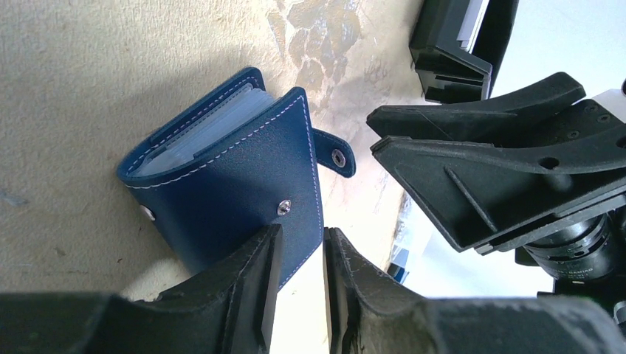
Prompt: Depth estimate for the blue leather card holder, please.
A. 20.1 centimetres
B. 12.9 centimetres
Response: B

